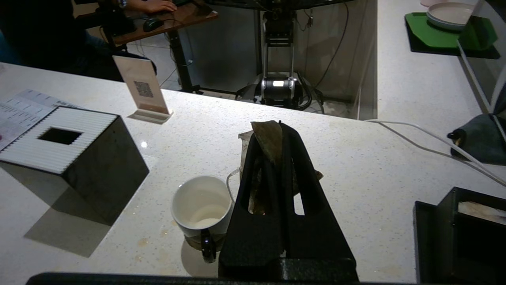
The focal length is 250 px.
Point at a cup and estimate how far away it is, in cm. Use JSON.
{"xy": [202, 203], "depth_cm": 41.1}
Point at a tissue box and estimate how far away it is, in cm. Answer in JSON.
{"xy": [74, 159], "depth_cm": 36.7}
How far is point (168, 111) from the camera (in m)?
0.66
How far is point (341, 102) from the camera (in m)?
1.86
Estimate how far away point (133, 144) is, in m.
0.47
